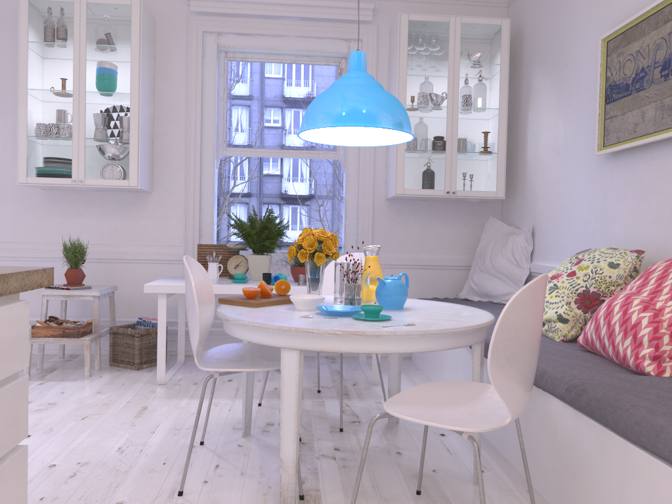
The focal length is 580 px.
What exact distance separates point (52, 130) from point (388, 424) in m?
2.99

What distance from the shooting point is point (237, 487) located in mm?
2145

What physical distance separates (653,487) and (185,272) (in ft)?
5.35

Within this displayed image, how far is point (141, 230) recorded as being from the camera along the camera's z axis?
445 centimetres

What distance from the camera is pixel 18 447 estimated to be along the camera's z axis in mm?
1264

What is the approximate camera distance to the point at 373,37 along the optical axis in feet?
14.9

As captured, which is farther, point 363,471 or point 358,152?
point 358,152

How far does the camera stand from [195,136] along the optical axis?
4455 millimetres

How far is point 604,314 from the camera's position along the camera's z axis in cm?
220

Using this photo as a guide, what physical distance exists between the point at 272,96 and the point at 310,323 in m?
3.06

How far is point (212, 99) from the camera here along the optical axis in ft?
14.8

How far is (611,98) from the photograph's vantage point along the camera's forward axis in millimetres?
2968

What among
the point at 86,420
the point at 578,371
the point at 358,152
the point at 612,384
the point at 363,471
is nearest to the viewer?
the point at 612,384

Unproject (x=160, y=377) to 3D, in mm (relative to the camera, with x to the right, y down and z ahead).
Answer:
(-1064, 758, 3528)

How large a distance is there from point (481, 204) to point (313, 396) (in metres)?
2.19

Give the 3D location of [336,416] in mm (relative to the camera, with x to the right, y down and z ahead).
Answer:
(2, 852, 3017)

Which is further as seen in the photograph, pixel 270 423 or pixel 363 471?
pixel 270 423

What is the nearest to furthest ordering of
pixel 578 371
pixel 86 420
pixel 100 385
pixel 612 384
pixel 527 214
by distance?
pixel 612 384, pixel 578 371, pixel 86 420, pixel 100 385, pixel 527 214

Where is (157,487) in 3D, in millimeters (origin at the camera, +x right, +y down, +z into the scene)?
(-652, 861, 2129)

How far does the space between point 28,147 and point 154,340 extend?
1.57 m

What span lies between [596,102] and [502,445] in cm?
196

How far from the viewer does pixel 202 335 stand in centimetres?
239

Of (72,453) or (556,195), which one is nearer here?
(72,453)
